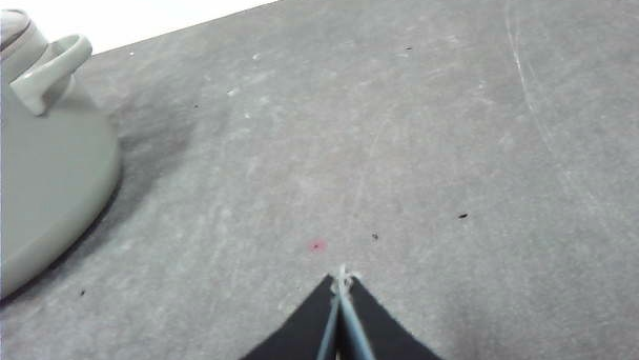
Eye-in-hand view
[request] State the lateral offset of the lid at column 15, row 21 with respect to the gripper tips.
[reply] 8.7 in left
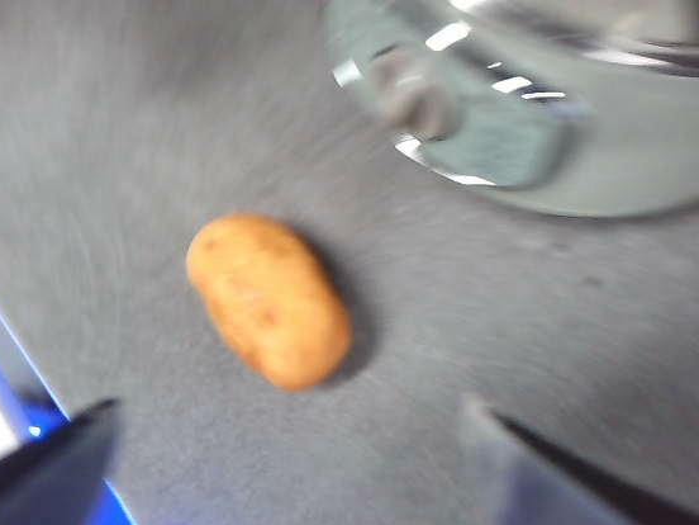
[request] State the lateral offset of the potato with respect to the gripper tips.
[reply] 0.6 in left
